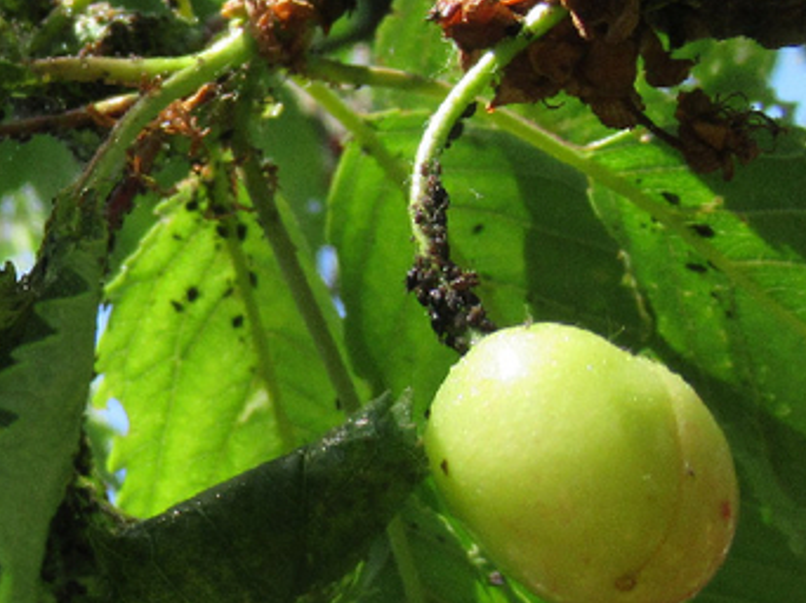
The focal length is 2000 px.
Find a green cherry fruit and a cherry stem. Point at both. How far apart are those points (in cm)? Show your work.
Green cherry fruit: pixel (583, 472), depth ≈ 10.6 cm
Cherry stem: pixel (434, 199), depth ≈ 12.0 cm
Gap in the image plane ≈ 1.5 cm
Depth gap = 12.0 − 10.6 = 1.4 cm
Total distance = √(gap in the image plane² + depth gap²) = √(1.5² + 1.4²) = 2.1 cm
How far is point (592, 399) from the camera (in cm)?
10.7
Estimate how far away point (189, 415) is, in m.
0.157
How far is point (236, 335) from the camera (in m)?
0.156
